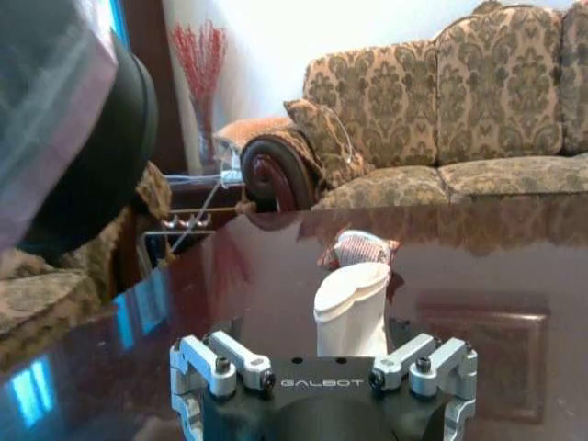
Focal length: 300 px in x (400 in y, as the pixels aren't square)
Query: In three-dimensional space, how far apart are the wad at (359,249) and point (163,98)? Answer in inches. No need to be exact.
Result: 90
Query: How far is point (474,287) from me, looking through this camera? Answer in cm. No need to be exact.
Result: 37
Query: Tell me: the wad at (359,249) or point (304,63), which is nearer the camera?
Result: wad at (359,249)
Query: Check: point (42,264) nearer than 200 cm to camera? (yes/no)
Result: Yes.
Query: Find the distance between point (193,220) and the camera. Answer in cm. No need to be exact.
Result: 157
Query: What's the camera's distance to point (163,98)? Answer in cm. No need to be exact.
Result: 227
